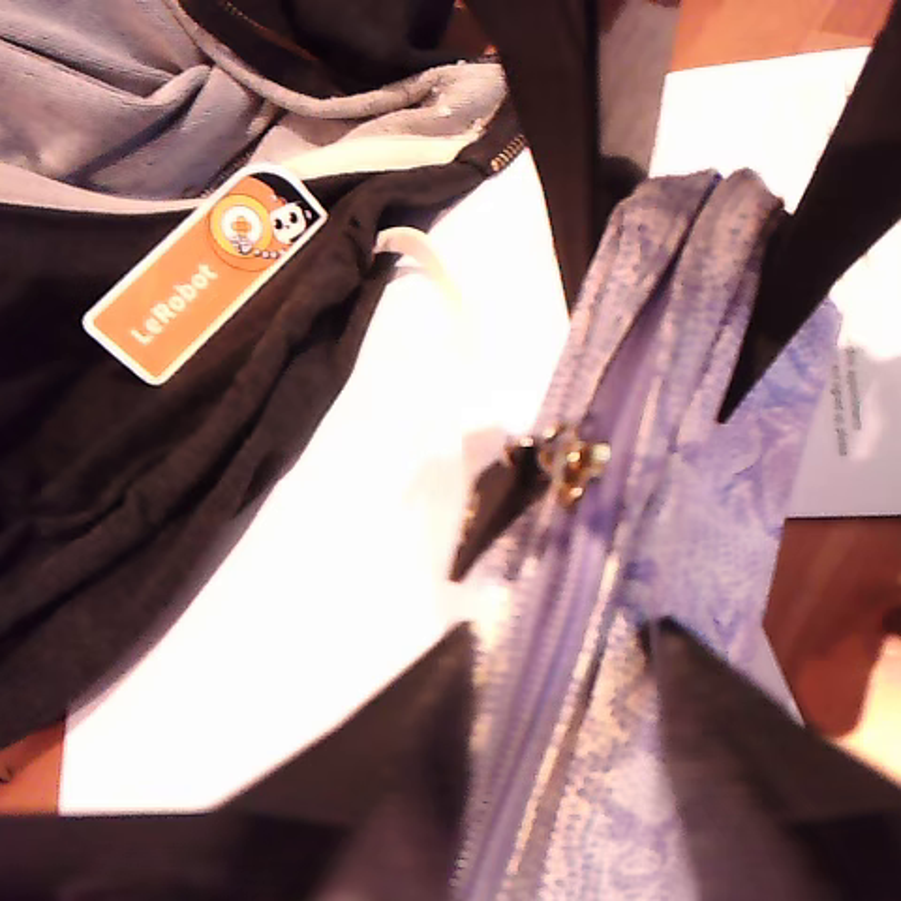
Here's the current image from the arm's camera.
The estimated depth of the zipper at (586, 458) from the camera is 0.123 meters.
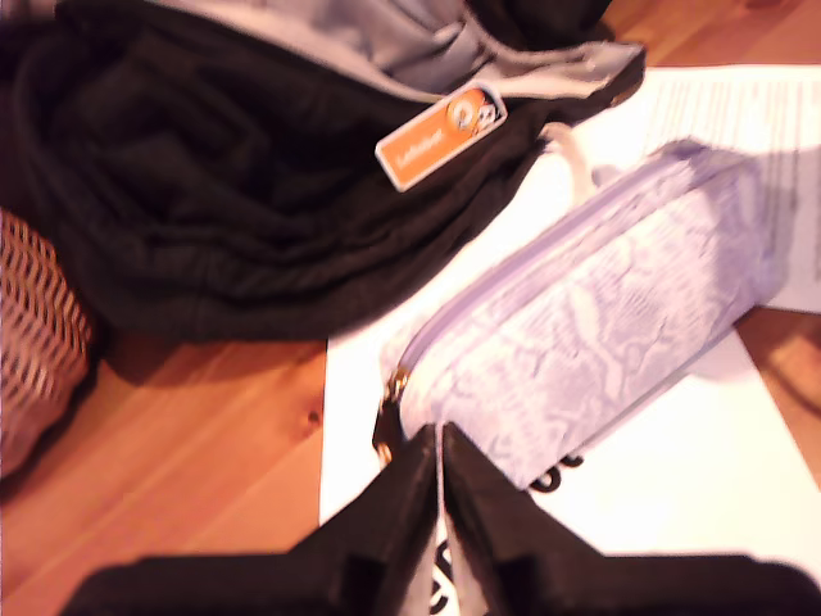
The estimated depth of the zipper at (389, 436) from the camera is 0.233 meters.
